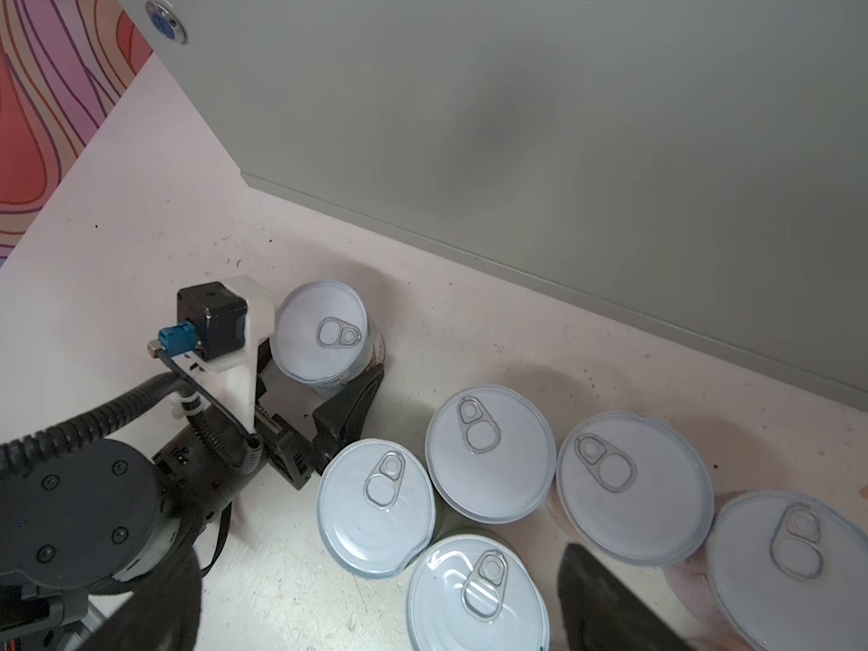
To grasp the can at pixel (489, 437), the jaws have to slide right.
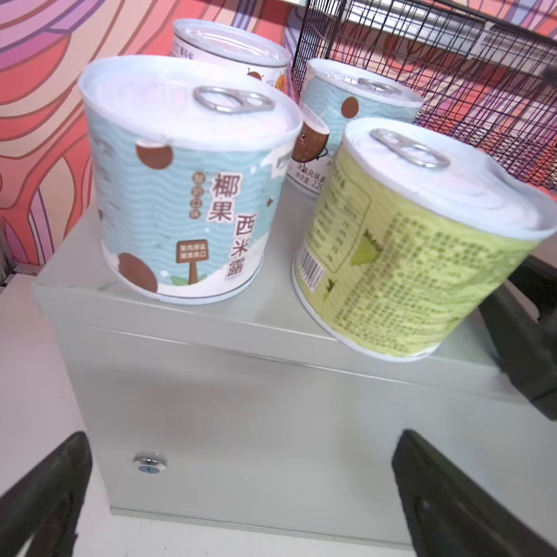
To grasp the white-lidded pull-tab can at pixel (191, 130), the jaws have to slide left.
